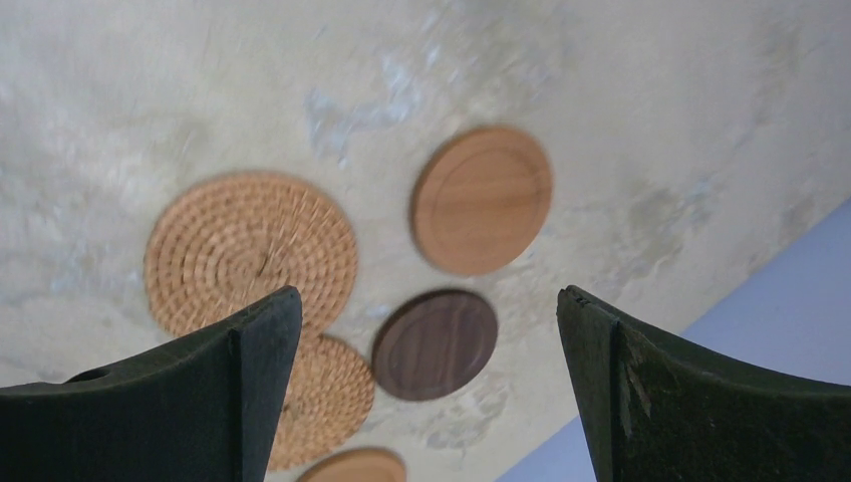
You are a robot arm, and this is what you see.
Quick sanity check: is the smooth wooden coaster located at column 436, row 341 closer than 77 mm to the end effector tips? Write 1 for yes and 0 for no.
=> 0
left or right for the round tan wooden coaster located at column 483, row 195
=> right
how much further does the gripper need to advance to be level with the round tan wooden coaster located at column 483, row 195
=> 0.096 m
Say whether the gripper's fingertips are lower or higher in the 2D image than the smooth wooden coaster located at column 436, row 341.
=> higher
